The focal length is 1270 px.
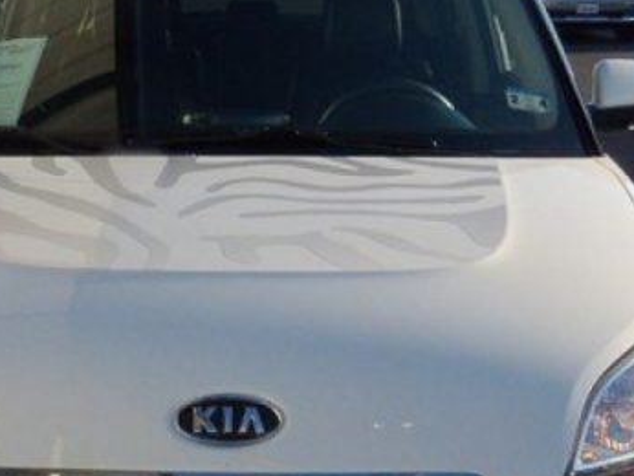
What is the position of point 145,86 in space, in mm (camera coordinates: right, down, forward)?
(-442, -387, 3280)

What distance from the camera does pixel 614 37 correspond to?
750 inches

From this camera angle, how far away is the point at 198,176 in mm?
2842

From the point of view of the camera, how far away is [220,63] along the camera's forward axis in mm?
3360

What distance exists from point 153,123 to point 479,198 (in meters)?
0.88

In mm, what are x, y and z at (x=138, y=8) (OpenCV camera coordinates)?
(-485, -618, 3465)

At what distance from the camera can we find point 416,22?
3.48 m

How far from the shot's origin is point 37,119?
125 inches

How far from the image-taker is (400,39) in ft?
11.3

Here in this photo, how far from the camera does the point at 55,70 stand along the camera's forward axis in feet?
10.8

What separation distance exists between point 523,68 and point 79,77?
3.78ft

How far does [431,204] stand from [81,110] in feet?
3.27

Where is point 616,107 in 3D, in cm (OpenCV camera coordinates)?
(86, -37, 376)

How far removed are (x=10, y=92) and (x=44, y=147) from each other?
0.29 meters

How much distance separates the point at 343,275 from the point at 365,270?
5 cm

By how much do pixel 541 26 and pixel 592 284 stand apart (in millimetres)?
1321

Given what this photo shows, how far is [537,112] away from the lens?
10.8 feet

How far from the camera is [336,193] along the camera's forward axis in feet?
8.95
